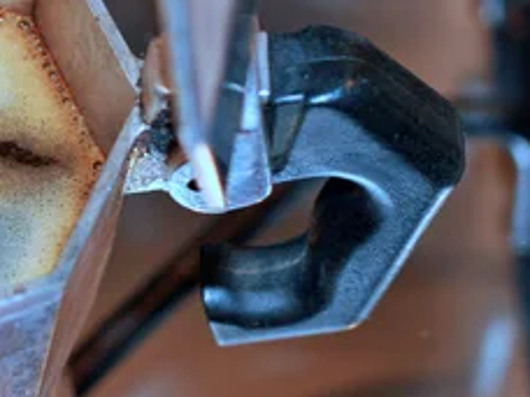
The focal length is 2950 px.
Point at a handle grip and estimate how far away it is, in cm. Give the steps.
Position in the image: (356, 200)
Opposite edges: (275, 337), (391, 59)
Span in the image = sqrt((391 - 275)^2 + (337 - 59)^2) = 301 px
True span ≈ 4.2 cm
Depth = focal length * true span / span in the image = 2950 * 4.2 / 301 = 41.2 cm
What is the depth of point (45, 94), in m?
0.418
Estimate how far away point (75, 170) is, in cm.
40.9
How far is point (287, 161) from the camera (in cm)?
40.3
